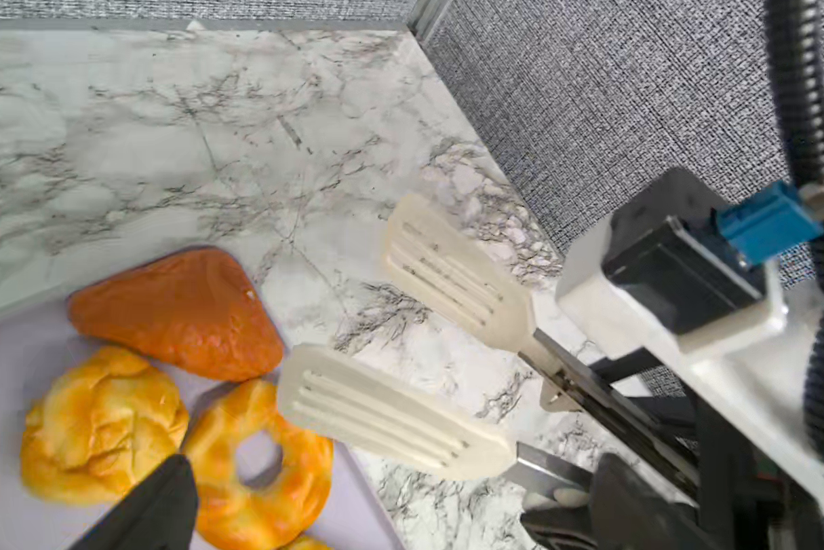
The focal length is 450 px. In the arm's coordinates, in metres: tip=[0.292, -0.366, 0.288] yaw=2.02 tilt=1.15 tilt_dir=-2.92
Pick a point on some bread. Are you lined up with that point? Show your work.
Bread: pixel (110, 419)
Going straight down, the gripper lands at: (192, 549)
Error right in the image ~ -0.067 m
Error up in the image ~ 0.058 m
Image right, in the arm's axes = (cos(yaw), sin(yaw)) = (cos(2.02), sin(2.02)) = (-0.434, 0.901)
Image up, in the arm's axes = (-sin(yaw), cos(yaw)) = (-0.901, -0.434)
Move = error right * image right + error up * image up = -0.067 * (-0.434, 0.901) + 0.058 * (-0.901, -0.434) = (-0.023, -0.086) m
Target = tip + move = (0.292, -0.366) + (-0.023, -0.086) = (0.269, -0.452) m
Length of the move = sqrt((-0.023)**2 + (-0.086)**2) = 0.089 m
Lined up (within 0.02 m)? 0.089 >= 0.02, so no
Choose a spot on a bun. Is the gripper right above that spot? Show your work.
Bun: pixel (250, 521)
Going straight down, the gripper lands at: (192, 549)
Error right in the image ~ 0.030 m
Error up in the image ~ 0.013 m
Image right, in the arm's axes = (cos(yaw), sin(yaw)) = (cos(2.02), sin(2.02)) = (-0.434, 0.901)
Image up, in the arm's axes = (-sin(yaw), cos(yaw)) = (-0.901, -0.434)
Move = error right * image right + error up * image up = 0.030 * (-0.434, 0.901) + 0.013 * (-0.901, -0.434) = (-0.025, 0.021) m
Target = tip + move = (0.292, -0.366) + (-0.025, 0.021) = (0.267, -0.345) m
Length of the move = sqrt((-0.025)**2 + 0.021**2) = 0.033 m
Lined up (within 0.02 m)? 0.033 >= 0.02, so no
